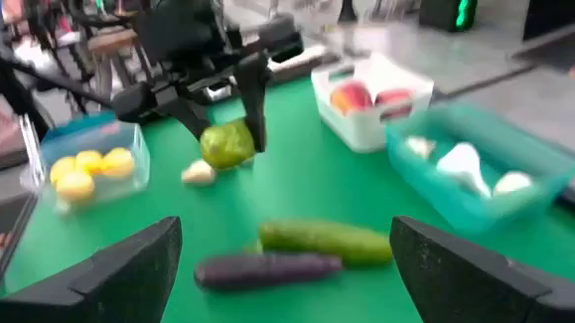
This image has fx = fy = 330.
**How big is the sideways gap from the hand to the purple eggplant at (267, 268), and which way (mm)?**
Left: 2 mm

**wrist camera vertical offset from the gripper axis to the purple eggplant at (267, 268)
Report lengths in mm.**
Down: 171 mm

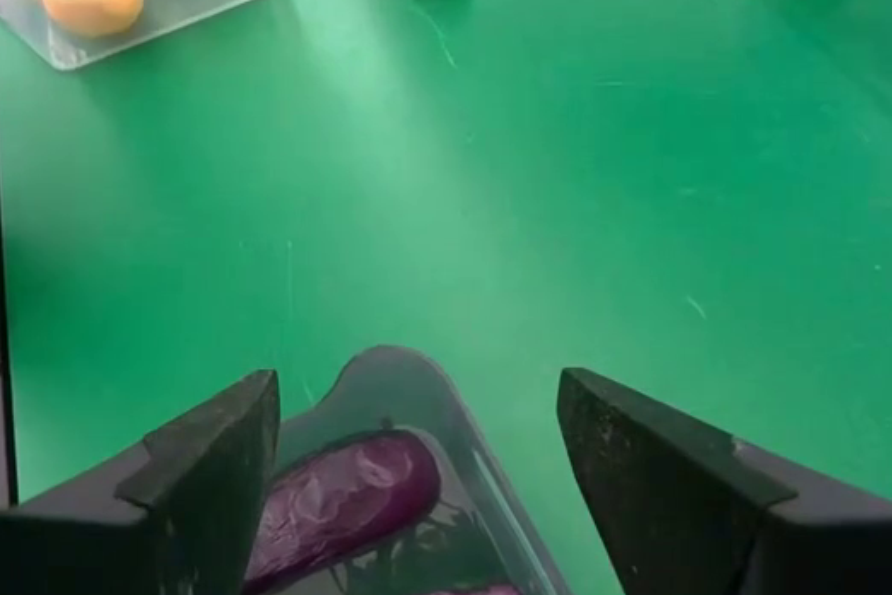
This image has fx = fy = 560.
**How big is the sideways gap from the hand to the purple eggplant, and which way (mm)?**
Left: 27 mm

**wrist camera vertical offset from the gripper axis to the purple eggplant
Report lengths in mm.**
Down: 98 mm

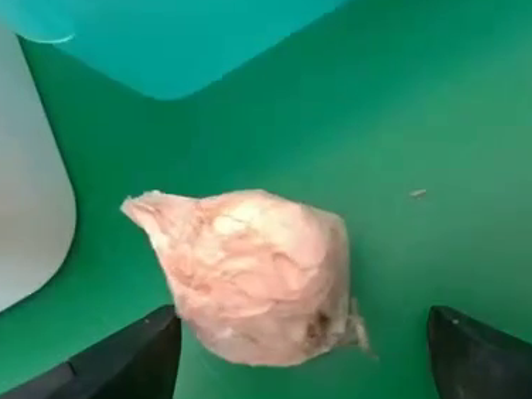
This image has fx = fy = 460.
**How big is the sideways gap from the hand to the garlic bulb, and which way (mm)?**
Left: 9 mm

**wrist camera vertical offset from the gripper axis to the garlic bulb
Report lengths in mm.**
Up: 18 mm

